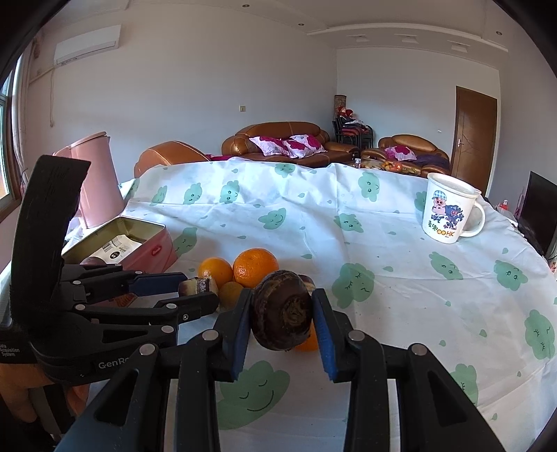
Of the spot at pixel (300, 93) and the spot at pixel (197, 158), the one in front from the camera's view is the spot at pixel (197, 158).
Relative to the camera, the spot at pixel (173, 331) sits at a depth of 0.094m.
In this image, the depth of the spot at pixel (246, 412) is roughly 0.110m.
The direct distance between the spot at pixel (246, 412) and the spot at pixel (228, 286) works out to 0.114m.
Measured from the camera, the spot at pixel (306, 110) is 3.398m away.
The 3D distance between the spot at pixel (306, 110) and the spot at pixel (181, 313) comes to 4.105m.
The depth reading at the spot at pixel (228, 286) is 0.192m.
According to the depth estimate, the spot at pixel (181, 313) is 0.124m from the camera.
